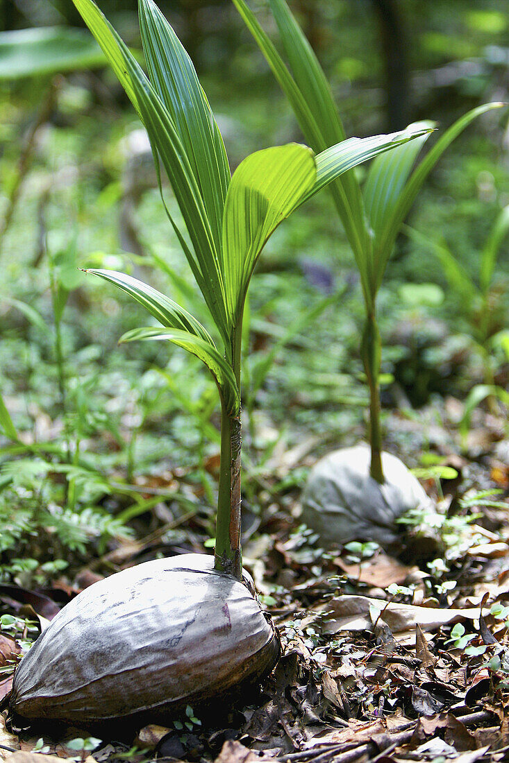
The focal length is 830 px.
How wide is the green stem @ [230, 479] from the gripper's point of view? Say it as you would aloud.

Nineteen millimetres.

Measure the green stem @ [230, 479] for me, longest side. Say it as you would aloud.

Two hundred fifty-six millimetres.

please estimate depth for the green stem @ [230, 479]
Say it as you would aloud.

Eight hundred fifty-five millimetres.

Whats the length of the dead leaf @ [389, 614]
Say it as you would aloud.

One hundred eighty-four millimetres.

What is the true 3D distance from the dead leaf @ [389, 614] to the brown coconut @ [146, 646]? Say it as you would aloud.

Three hundred six millimetres.

